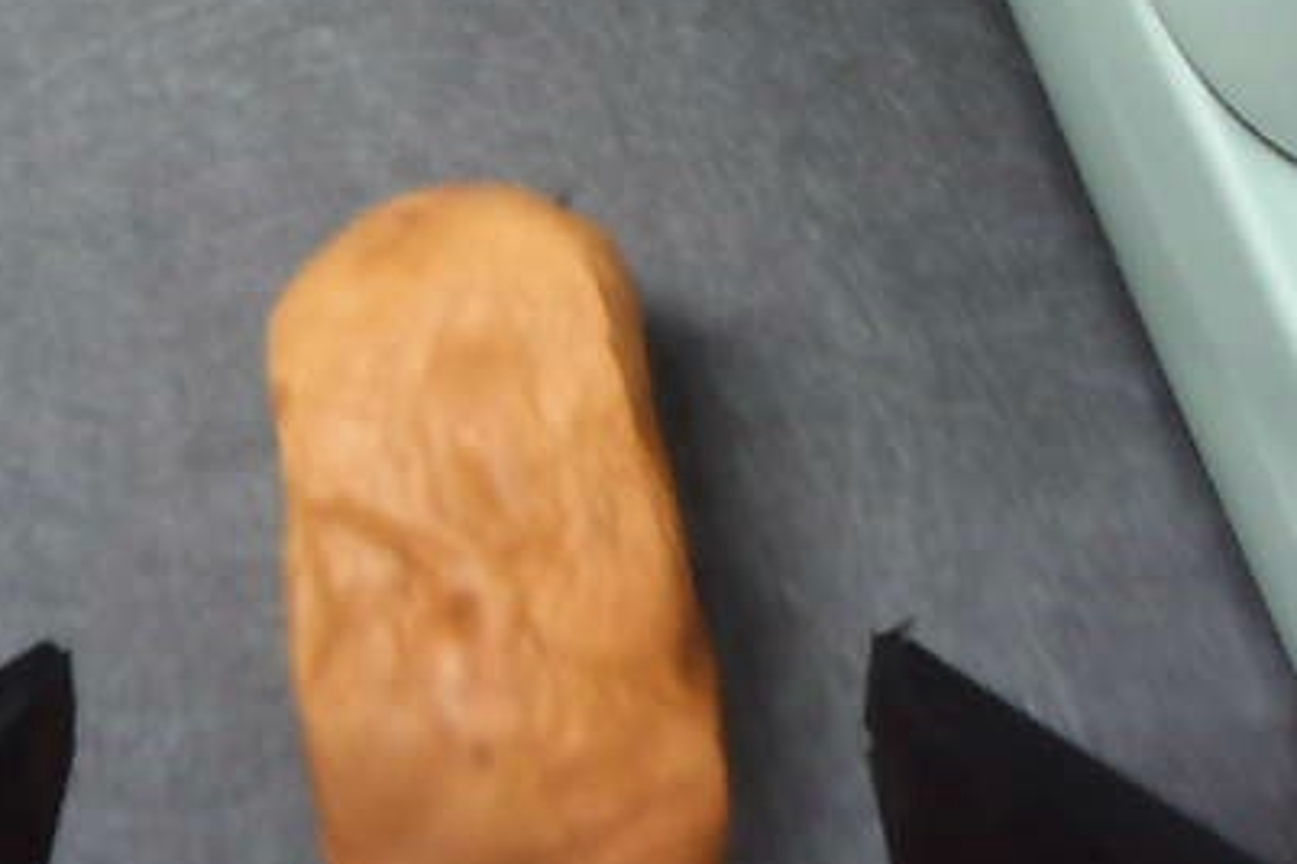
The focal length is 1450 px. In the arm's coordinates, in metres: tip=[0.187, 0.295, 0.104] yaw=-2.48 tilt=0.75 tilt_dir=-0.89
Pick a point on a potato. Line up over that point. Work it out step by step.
Potato: pixel (493, 574)
Spot straight below the gripper: (479, 743)
Offset right in the image ≈ 0.001 m
Offset up in the image ≈ 0.018 m
Image right, in the arm's axes = (cos(yaw), sin(yaw)) = (cos(-2.48), sin(-2.48)) = (-0.789, -0.614)
Image up, in the arm's axes = (-sin(yaw), cos(yaw)) = (0.614, -0.789)
Move = offset right × image right + offset up × image up = 0.001 × (-0.789, -0.614) + 0.018 × (0.614, -0.789) = (0.010, -0.015) m
Target = tip + move = (0.187, 0.295) + (0.010, -0.015) = (0.197, 0.280) m
Distance to move = √(0.010² + (-0.015)²) = 0.018 m
Already lined up (within 0.02 m)? 0.018 < 0.02, so yes
